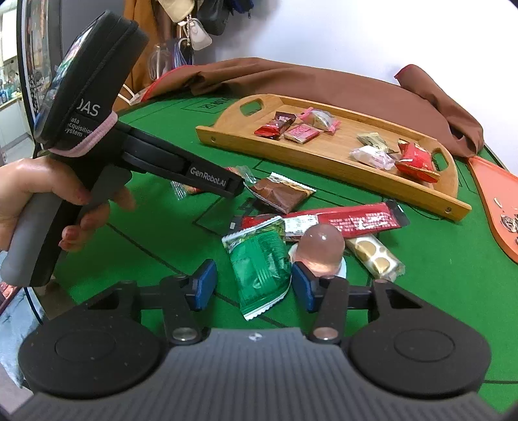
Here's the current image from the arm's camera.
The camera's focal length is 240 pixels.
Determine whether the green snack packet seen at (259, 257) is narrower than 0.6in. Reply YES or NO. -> NO
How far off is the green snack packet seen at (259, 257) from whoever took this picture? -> 5.9in
